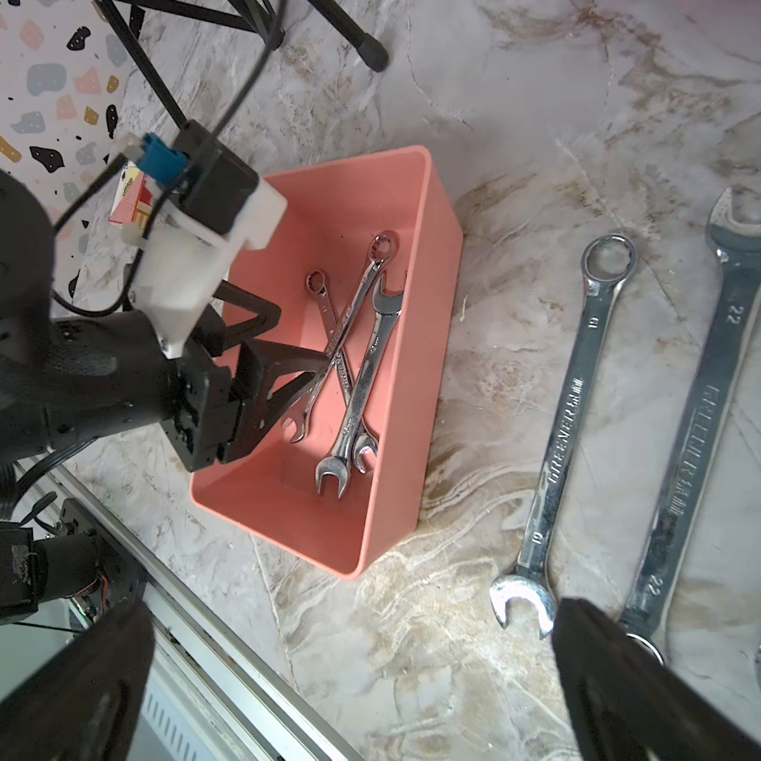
Does the hand's line of travel pass the salmon-pink storage box at (357, 196) at a distance of 4.1 centimetres or less?
[A] Yes [B] No
B
Is the thin silver wrench at (383, 247) less than 20 centimetres away from the gripper tips or not?
[A] No [B] Yes
A
Along the approach axis only, how far from the fingertips to the salmon-pink storage box at (357, 196)?
[A] 26.3 centimetres [B] 43.0 centimetres
A
